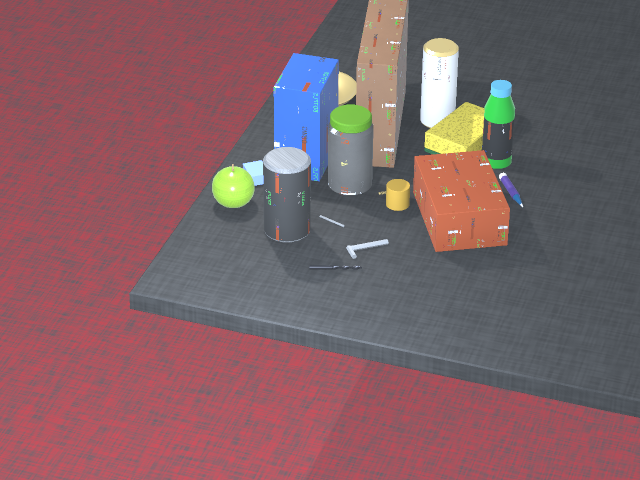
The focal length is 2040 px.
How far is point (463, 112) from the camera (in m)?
3.083
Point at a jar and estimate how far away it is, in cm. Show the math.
Pixel: (350, 150)
Edge pixels: (351, 105), (351, 195)
Size in the image = 195 - 105 = 90 px
True size ≈ 13.1 cm
Depth = focal length · true size / size in the image = 2040 · 13.1 / 90 = 296.9 cm
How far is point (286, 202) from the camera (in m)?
2.812
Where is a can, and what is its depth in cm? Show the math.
Pixel: (287, 194)
Edge pixels: (287, 147), (287, 242)
Size in the image = 242 - 147 = 95 px
True size ≈ 13.4 cm
Depth = focal length · true size / size in the image = 2040 · 13.4 / 95 = 287.7 cm
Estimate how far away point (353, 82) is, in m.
3.180
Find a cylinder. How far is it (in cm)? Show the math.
Pixel: (398, 194)
Edge pixels: (398, 179), (398, 210)
Size in the image = 210 - 179 = 31 px
True size ≈ 4.5 cm
Depth = focal length · true size / size in the image = 2040 · 4.5 / 31 = 296.1 cm
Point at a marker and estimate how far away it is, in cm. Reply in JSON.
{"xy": [510, 188], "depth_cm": 295.3}
